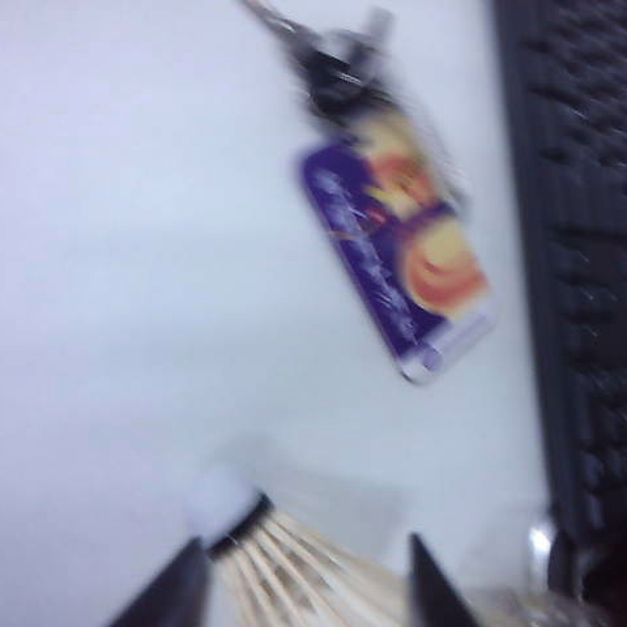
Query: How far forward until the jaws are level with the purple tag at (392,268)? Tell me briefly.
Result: Roughly 17.3 cm.
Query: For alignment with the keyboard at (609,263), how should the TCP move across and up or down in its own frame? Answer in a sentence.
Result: Move the gripper 13.2 cm to the right and 6.1 cm down.
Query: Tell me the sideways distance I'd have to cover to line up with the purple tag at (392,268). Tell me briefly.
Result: 1.6 cm to the right, roughly.
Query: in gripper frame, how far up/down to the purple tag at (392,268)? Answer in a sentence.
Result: Move the gripper 4.0 cm down.
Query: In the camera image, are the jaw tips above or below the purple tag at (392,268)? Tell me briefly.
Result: In the camera image, the jaw tips are below the purple tag at (392,268).
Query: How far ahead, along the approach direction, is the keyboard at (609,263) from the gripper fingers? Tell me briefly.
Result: Looks like 22.2 cm.
